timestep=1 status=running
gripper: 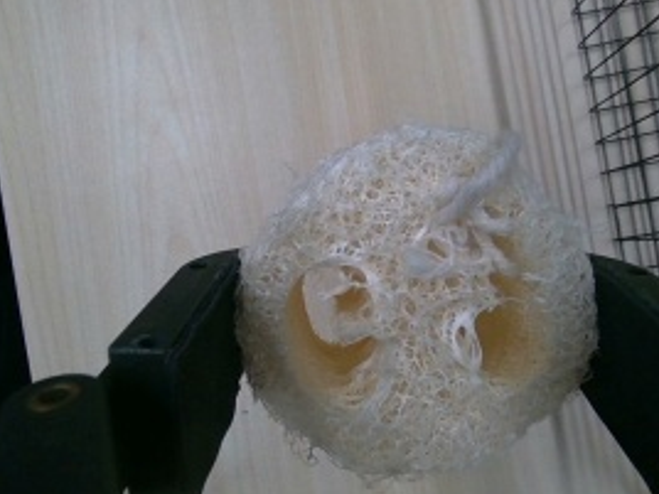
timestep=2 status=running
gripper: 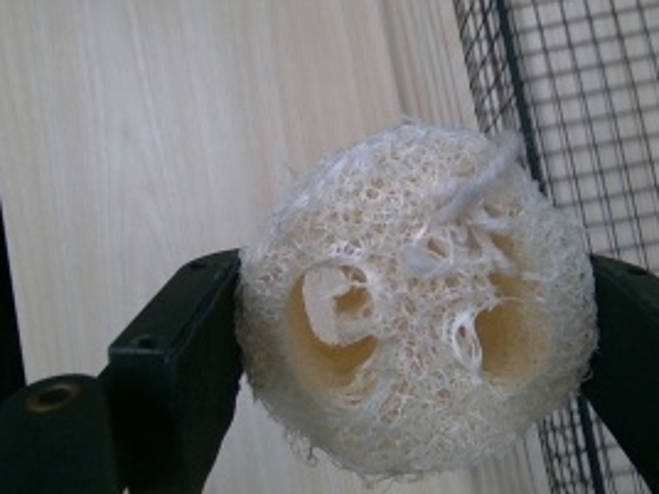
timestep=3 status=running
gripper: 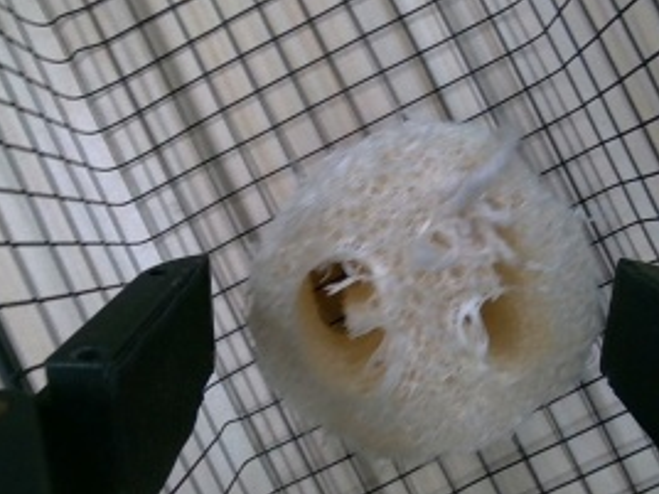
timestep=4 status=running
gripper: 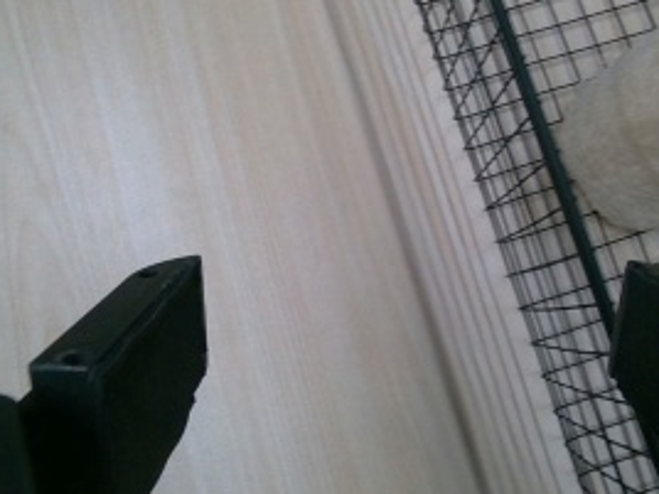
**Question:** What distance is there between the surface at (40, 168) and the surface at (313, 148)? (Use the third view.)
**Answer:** 92 mm

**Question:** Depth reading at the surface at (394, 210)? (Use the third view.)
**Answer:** 87 mm

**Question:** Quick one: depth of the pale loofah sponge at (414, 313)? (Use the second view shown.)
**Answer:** 81 mm

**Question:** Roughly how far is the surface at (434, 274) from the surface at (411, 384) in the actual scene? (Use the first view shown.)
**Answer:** 17 mm

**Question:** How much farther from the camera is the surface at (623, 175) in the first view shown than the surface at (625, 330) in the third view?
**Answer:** 119 mm

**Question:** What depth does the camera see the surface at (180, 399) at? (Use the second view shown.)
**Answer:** 70 mm

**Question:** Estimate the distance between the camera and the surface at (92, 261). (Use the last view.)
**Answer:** 211 mm

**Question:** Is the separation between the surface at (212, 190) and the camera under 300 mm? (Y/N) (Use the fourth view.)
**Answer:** Y

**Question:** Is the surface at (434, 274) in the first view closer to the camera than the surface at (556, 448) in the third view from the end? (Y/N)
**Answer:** Y

